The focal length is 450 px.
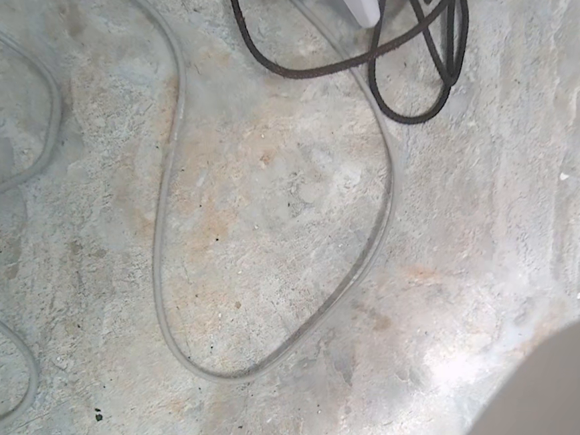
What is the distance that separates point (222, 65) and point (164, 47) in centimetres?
3.3

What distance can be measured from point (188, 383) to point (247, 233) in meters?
0.093

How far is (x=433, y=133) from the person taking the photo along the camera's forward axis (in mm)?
310

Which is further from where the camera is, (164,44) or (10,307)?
(164,44)

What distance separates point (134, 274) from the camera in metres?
0.284

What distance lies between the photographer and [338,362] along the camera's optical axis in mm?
283

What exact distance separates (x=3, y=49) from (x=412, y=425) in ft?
1.042

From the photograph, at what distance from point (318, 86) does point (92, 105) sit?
0.431 ft

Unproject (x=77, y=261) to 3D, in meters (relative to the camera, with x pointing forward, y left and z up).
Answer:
(0.283, 0.119, -0.027)

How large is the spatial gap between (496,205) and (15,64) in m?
0.300

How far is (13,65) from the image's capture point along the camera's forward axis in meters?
0.297

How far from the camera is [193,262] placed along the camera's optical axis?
287mm

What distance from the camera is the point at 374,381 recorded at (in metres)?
0.283

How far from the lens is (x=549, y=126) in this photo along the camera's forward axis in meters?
0.317

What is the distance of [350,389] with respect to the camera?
0.281 meters

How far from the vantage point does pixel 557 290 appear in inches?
11.83

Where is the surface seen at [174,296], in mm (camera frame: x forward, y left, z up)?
(283, 68, -47)

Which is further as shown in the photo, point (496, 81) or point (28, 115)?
point (496, 81)

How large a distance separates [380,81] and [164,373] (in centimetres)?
22.1

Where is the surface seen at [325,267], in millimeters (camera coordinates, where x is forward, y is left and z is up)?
(292, -24, -32)

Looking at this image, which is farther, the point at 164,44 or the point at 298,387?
the point at 164,44
